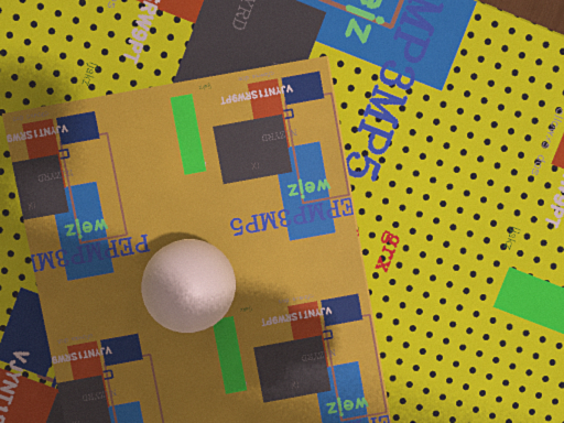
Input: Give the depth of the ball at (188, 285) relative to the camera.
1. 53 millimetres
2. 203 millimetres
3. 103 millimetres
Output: 2
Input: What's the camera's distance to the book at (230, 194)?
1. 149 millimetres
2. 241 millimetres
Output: 2
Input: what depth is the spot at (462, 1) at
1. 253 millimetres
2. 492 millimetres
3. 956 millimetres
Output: 1
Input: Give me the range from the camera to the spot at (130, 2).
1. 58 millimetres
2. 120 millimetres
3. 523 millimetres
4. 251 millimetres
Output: 4
